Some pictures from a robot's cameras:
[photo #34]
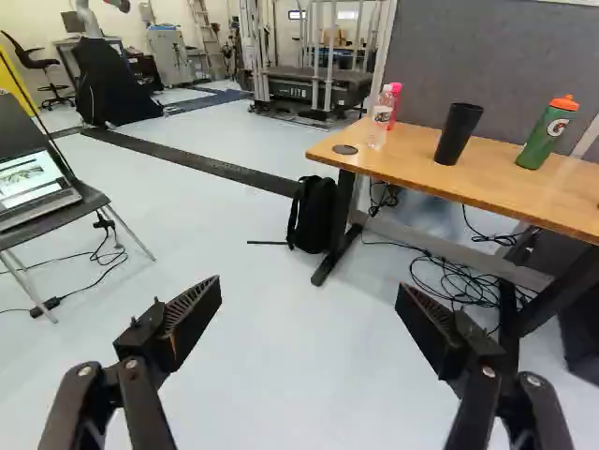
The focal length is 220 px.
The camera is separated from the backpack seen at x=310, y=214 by 1.22 metres.
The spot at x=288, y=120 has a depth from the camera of 3.38 metres.
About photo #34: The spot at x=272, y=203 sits 1.74 metres from the camera.
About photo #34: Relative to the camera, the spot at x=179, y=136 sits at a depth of 2.82 metres.
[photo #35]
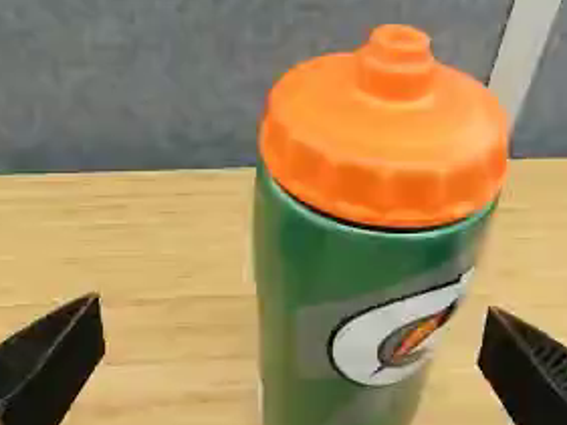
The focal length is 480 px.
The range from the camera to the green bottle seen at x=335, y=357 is 0.15 metres.
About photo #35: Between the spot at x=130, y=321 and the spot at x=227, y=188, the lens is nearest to the spot at x=130, y=321.
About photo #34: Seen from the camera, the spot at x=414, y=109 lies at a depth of 1.05 metres.
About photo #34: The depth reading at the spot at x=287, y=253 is 1.34 metres.
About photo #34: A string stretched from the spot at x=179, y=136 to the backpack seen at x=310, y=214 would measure 2.57 metres.
